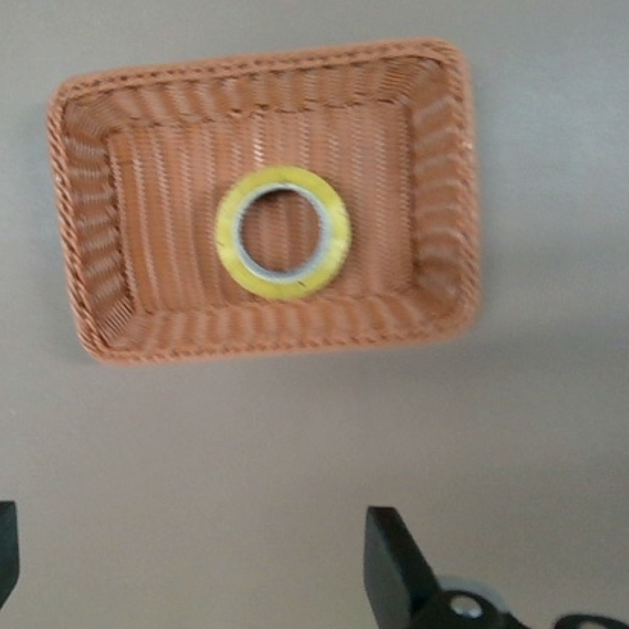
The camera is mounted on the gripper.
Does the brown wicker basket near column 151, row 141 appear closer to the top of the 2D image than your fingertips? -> Yes.
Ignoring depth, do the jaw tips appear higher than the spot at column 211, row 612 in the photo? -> Yes.
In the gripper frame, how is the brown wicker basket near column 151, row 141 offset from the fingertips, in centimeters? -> Left: 6.1 cm, up: 18.8 cm, forward: 39.5 cm.
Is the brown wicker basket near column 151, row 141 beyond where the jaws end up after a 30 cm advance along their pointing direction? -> Yes.
